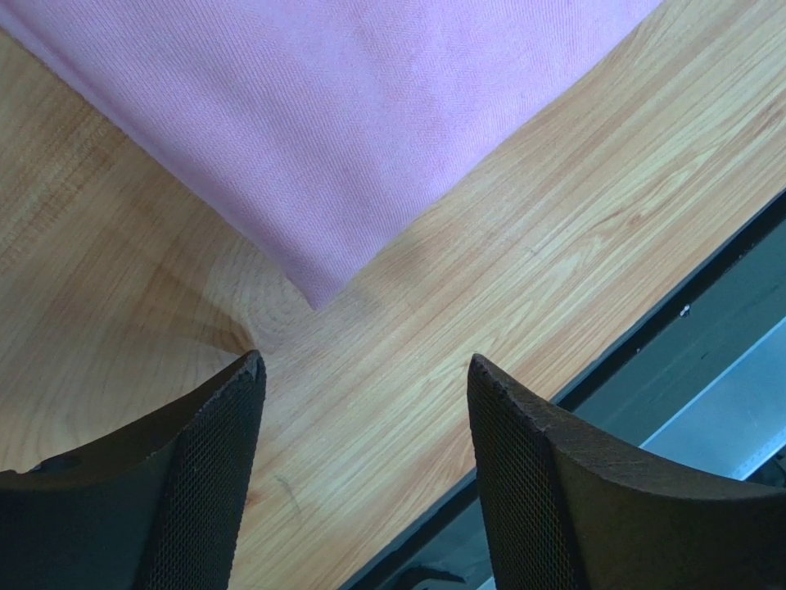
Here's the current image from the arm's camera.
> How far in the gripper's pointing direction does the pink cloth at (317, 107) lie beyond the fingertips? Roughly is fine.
1 cm
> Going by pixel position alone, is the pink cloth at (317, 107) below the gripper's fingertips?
no
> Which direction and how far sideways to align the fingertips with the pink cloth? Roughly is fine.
left by 1 cm
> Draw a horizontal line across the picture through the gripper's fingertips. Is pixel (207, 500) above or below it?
below
